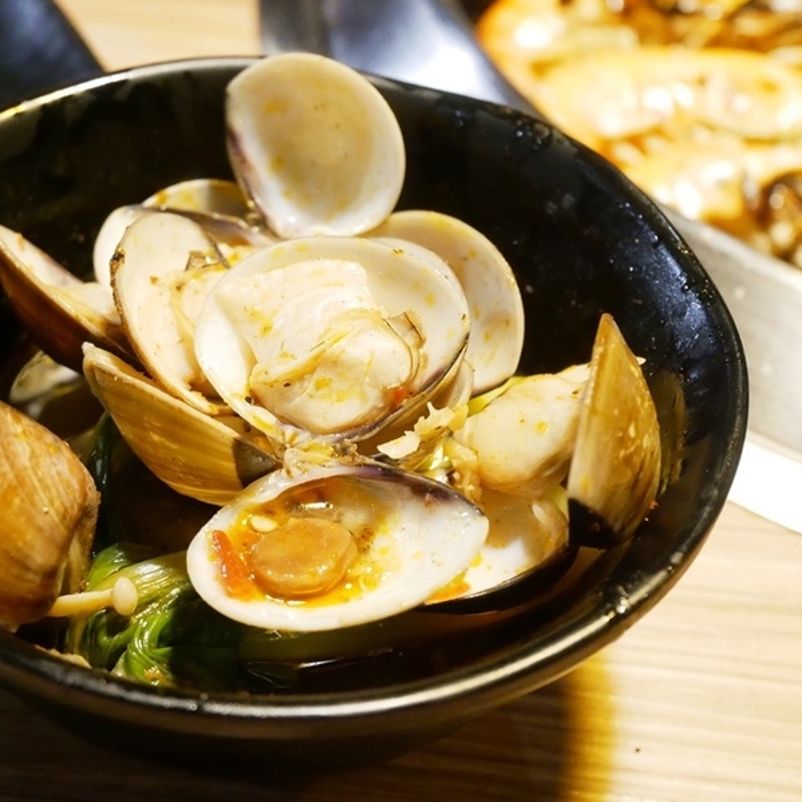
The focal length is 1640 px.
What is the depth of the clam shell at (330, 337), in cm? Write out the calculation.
Endpoints: (193, 334), (469, 334)
Real size ≈ 4.2 cm
Size in pixels = 469 - 193 = 276 px
Depth = focal length · real size / size in pixels = 1640 · 4.2 / 276 = 25.0 cm
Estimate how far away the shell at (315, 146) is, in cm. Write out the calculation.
Endpoints: (307, 53), (307, 237)
Real size ≈ 3.1 cm
Size in pixels = 237 - 53 = 184 px
Depth = focal length · real size / size in pixels = 1640 · 3.1 / 184 = 27.6 cm
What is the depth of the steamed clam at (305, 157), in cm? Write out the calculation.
Endpoints: (315, 54), (315, 235)
Real size ≈ 3.1 cm
Size in pixels = 235 - 54 = 181 px
Depth = focal length · real size / size in pixels = 1640 · 3.1 / 181 = 28.1 cm
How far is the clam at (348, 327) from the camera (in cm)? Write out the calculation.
Endpoints: (194, 335), (469, 335)
Real size ≈ 4.2 cm
Size in pixels = 469 - 194 = 275 px
Depth = focal length · real size / size in pixels = 1640 · 4.2 / 275 = 25.0 cm
